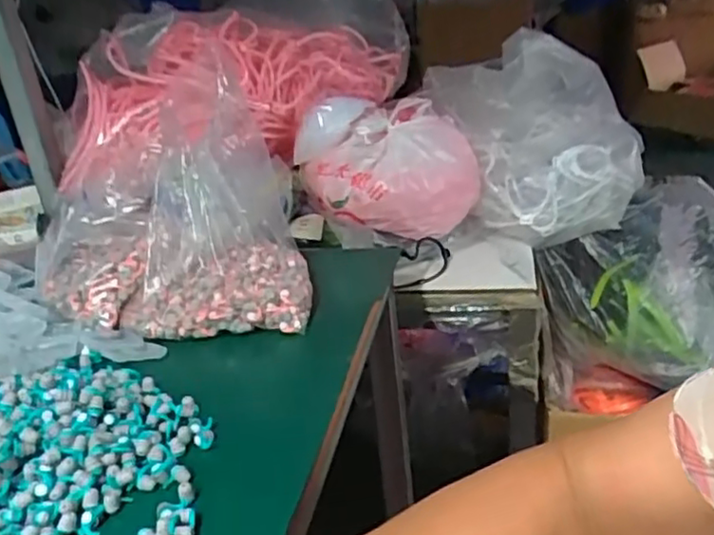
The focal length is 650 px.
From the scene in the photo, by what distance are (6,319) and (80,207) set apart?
14.5 centimetres

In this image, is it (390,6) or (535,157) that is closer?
(535,157)

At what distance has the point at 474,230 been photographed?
100.2cm

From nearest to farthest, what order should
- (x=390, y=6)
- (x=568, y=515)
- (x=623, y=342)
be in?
(x=568, y=515), (x=623, y=342), (x=390, y=6)

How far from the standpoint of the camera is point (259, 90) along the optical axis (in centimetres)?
93.0

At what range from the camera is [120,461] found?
0.498 m

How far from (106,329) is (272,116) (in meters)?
0.412

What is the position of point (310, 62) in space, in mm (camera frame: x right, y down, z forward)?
(-69, -303, 969)

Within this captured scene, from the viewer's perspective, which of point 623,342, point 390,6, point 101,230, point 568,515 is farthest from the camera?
point 390,6

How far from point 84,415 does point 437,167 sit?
0.583 metres

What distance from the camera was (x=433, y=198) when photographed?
0.899 metres

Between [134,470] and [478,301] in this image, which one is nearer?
[134,470]

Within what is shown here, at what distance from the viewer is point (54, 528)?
44.7 centimetres

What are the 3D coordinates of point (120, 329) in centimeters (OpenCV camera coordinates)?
(-24.3, 6.4, 68.9)

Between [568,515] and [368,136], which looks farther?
[368,136]

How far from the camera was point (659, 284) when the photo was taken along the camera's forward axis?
2.903 feet

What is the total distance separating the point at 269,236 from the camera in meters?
0.796

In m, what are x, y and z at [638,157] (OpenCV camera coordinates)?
(0.438, -0.171, 0.994)

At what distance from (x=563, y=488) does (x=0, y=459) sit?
0.388 m

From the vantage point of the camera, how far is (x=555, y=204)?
0.946 m

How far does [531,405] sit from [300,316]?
17.13 inches

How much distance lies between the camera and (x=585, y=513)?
34.4 cm

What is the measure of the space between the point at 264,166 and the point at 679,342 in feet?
2.000
